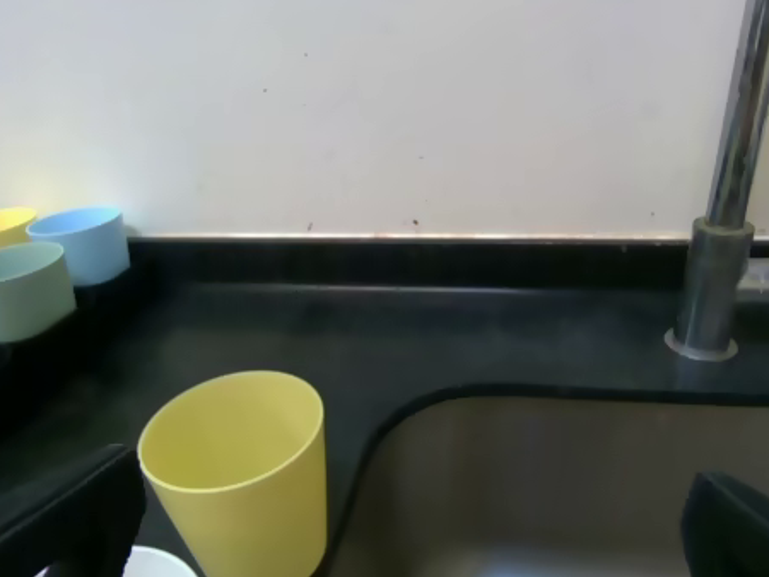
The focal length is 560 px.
**Question:** Reading the picture like a line of English text, which of the clustered cups seen at column 14, row 284 or the faucet seen at column 740, row 185 would you reach last?
**Answer:** the faucet

**Question:** In a mirrored, selfie-style preview of this shot, which way from the clustered cups seen at column 14, row 284 is the faucet seen at column 740, row 185: left or right?
**Answer:** left

**Question:** If objects were handed over in order from the top of the image to the bottom, which of the faucet seen at column 740, row 185 or the clustered cups seen at column 14, row 284 would be handed over first?
**Answer:** the faucet

**Question:** Pushing a blind up over this picture from the bottom, which disappears first: the clustered cups seen at column 14, row 284 or the faucet seen at column 740, row 185?
**Answer:** the clustered cups

